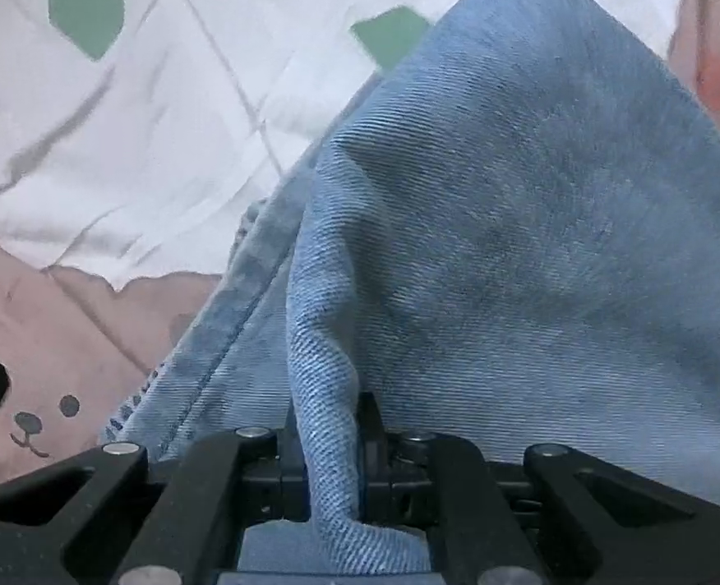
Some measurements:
Where along the depth axis is the spot at pixel (320, 106), counting from the camera? I need it in mm.
283 mm

How far is the spot at pixel (694, 516) from where the picture was taken? I need it in mm.
66 mm

How much extra depth does the spot at pixel (16, 228) have over the spot at pixel (185, 577)? I need it in mm.
234 mm

what depth is the spot at pixel (138, 117) at
I need it in mm.
290 mm

What's the distance from my viewpoint to the spot at pixel (86, 32)? I need it in mm.
296 mm

Judge whether the spot at pixel (130, 150) lies more than 380 mm away from the camera. True or false?
False

